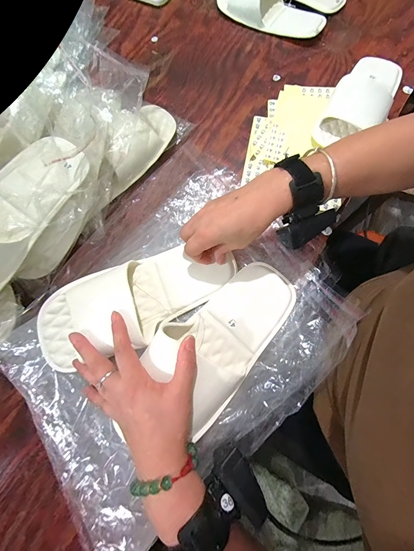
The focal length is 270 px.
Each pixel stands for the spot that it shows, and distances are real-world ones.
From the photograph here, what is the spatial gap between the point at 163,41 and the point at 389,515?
75.2 cm

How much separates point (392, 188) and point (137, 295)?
35.0 cm

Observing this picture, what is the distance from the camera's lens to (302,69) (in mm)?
455

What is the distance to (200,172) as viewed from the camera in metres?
0.413

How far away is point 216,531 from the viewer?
26.2 cm

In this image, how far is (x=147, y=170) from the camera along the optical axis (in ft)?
1.397

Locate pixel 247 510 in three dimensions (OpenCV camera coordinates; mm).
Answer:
(43, 222, 278)

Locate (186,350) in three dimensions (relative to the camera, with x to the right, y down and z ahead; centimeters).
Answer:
(-1.9, 7.7, 30.3)

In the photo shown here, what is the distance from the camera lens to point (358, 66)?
429 mm

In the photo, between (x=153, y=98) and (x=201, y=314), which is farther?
(x=153, y=98)

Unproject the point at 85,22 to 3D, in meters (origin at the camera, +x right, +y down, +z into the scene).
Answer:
(-0.248, -0.527, 0.530)

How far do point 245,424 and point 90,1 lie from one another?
32.90 inches

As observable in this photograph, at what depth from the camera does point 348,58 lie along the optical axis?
44.1cm

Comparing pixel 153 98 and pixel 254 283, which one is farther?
pixel 153 98

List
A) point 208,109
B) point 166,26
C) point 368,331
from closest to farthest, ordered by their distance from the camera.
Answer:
point 368,331
point 208,109
point 166,26

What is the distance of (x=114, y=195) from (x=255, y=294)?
263 millimetres

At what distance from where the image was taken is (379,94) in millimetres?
360

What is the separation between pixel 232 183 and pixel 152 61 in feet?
1.086

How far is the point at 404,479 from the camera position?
0.173m

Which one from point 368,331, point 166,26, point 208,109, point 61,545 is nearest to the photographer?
point 368,331

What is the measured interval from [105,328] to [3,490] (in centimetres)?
21.7

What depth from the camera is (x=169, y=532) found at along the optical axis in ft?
0.862

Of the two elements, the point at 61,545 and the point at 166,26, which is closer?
the point at 61,545
